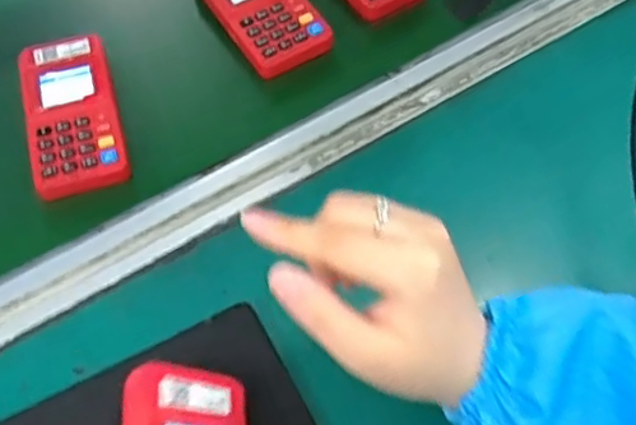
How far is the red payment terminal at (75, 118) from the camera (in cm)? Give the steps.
Edge pixels: (52, 41), (85, 192)
Physical size ≈ 10.6 cm
Size in the image = √((85 − 52)² + (192 − 41)²) = 155 px
Focal length ≈ 750 px
Distance from the camera = focal length × physical size ÷ size in the image = 750 × 10.6 ÷ 155 = 51.3 cm
